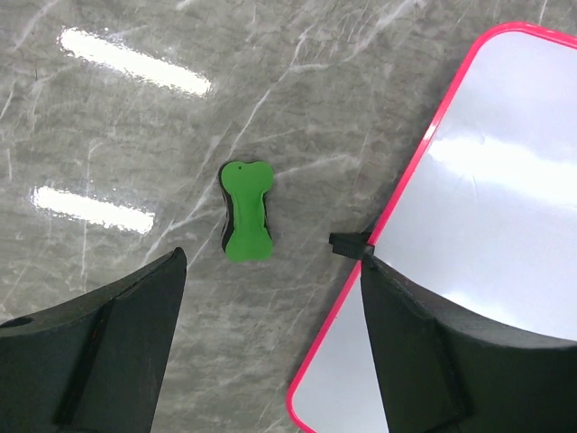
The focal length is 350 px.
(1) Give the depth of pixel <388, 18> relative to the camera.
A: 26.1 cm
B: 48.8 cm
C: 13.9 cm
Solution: A
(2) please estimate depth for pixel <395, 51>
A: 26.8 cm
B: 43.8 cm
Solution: A
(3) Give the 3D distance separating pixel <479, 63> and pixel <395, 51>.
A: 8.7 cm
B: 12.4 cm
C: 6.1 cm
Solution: C
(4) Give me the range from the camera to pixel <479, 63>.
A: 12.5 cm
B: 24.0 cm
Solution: B
